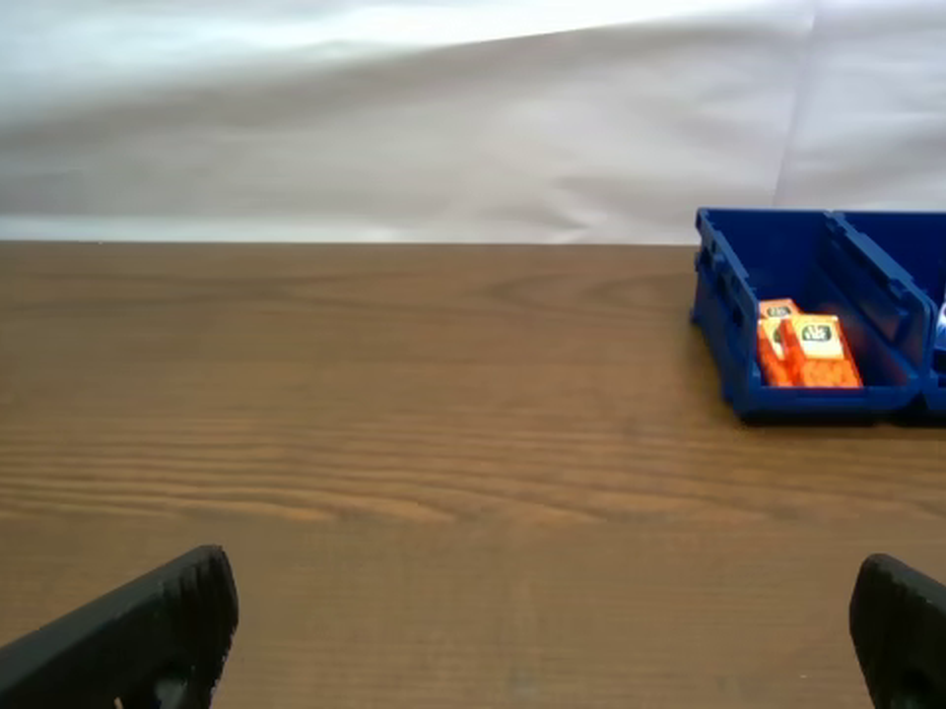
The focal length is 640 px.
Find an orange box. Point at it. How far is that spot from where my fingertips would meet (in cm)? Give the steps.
Where the fingertips would meet: pixel (531, 592), depth: about 9.6 cm
Orange box: pixel (816, 353), depth: about 38.3 cm
Ahead = object depth - fingertip depth = 38.3 - 9.6 = 28.7 cm
Right of the fingertips: about 17.2 cm
Down from the fingertips: about -3.7 cm
Distance = sqrt(ahead^2 + right^2 + down^2) = sqrt(28.7^2 + 17.2^2 + (-3.7)^2) = 33.7 cm
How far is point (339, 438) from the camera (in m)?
0.375
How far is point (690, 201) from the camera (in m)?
0.571
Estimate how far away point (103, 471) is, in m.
0.351
